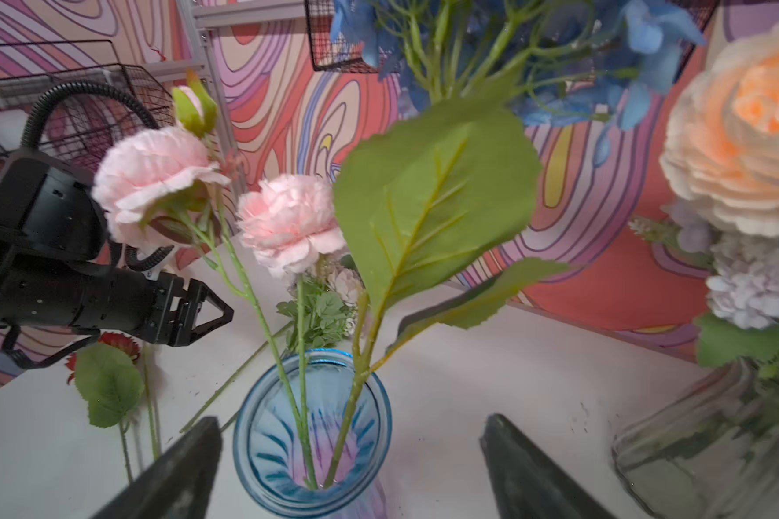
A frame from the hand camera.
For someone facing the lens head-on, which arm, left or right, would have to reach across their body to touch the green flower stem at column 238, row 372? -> left
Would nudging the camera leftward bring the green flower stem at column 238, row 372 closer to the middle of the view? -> yes
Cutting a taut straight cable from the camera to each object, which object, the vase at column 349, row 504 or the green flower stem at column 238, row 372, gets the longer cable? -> the green flower stem
